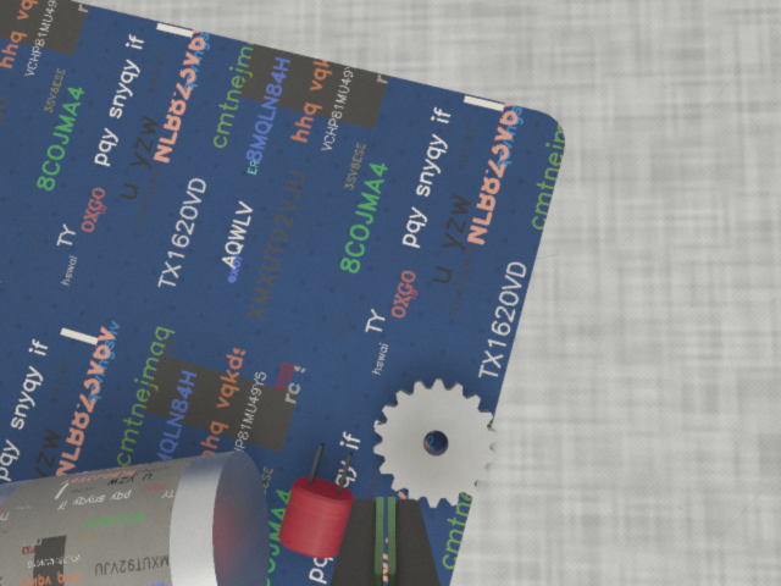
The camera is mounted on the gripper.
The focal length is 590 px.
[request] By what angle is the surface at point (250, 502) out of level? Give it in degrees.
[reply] 90 degrees.
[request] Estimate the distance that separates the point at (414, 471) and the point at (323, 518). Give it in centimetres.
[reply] 4.1 centimeters.
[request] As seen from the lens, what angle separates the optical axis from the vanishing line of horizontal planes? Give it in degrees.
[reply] 83 degrees.
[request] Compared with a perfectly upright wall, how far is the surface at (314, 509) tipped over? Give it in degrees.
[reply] 90 degrees.
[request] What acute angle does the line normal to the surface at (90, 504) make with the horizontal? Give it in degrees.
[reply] 43 degrees.
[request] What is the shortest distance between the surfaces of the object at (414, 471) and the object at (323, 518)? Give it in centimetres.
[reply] 0.9 centimeters.
